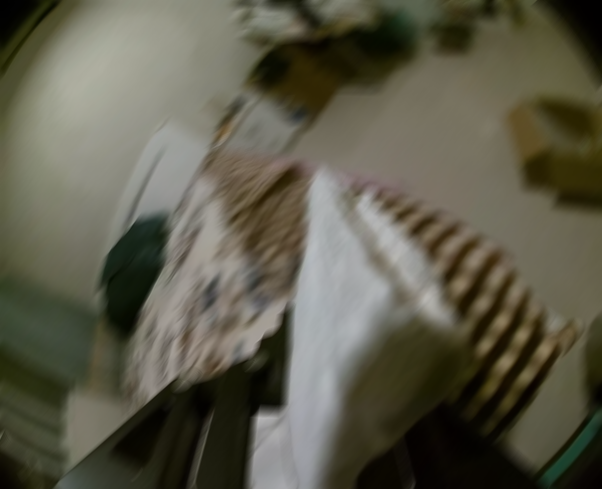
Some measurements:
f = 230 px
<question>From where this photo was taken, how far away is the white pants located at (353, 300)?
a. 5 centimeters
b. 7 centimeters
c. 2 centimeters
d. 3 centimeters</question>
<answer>b</answer>
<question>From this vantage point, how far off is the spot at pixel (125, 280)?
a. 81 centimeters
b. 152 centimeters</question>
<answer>b</answer>
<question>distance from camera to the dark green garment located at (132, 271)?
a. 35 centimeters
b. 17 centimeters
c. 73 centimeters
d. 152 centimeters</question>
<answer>d</answer>
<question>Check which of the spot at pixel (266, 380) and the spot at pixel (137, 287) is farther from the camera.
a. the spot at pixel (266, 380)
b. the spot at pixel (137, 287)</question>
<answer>b</answer>
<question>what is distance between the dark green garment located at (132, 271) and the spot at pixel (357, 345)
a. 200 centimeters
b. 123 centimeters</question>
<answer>a</answer>
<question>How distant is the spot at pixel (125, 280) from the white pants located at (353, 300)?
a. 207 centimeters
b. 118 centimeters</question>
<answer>a</answer>
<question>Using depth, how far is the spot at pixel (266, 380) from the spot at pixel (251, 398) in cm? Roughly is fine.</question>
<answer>1 centimeter</answer>
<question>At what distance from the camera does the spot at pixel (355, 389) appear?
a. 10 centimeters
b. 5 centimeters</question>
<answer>b</answer>
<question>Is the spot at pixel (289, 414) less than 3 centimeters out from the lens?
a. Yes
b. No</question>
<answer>b</answer>
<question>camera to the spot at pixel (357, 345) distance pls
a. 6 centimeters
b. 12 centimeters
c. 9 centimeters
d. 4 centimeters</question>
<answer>a</answer>
